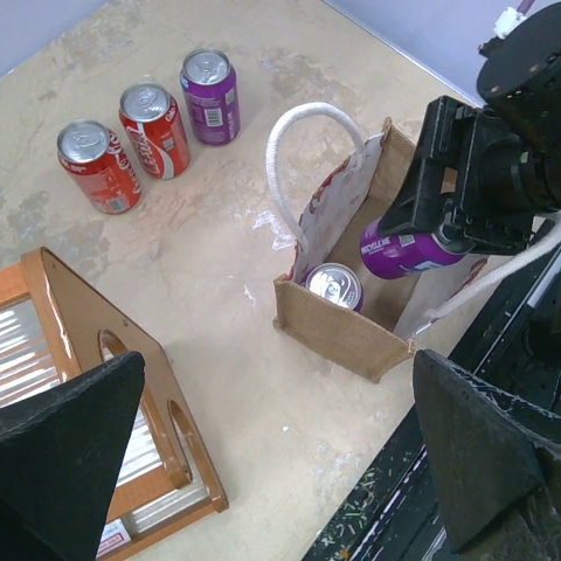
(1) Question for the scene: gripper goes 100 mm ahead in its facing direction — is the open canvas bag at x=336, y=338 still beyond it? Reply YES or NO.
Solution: YES
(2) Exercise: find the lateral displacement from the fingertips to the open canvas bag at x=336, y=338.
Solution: right 4.3 cm
